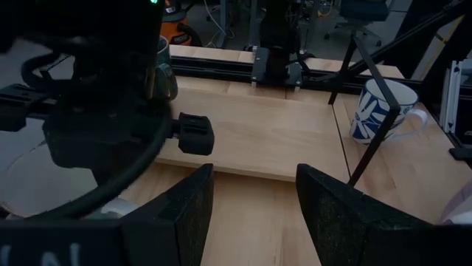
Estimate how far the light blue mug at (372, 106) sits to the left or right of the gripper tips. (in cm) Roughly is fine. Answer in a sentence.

Laterally, the light blue mug at (372, 106) lies away from the gripper tips by 21 centimetres right.

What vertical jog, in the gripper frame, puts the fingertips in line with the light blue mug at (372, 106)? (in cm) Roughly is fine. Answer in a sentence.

The up/down offset of the light blue mug at (372, 106) from the tool axis, in the tool frame, is 3 centimetres down.

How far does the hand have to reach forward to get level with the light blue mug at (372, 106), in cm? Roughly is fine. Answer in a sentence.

The along-axis distance from the fingertips to the light blue mug at (372, 106) works out to 29 centimetres.

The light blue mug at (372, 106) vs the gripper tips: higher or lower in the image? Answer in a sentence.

The light blue mug at (372, 106) is higher in the image.

